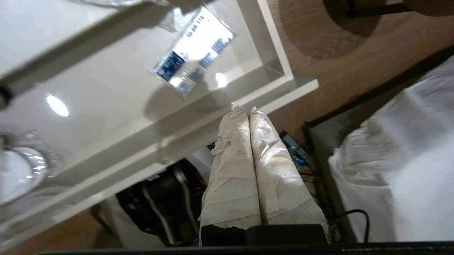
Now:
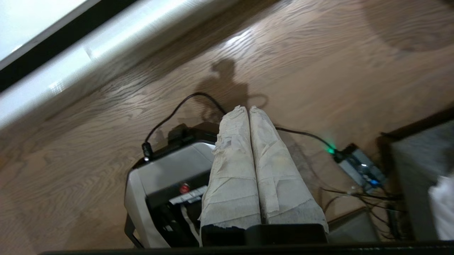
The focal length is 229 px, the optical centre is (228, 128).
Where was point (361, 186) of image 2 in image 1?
hidden
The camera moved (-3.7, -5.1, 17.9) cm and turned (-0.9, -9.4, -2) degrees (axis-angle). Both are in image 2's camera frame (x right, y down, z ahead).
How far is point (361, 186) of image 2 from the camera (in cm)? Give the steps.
In image 1: hidden, so can't triangulate
Estimated depth ≈ 94.7 cm
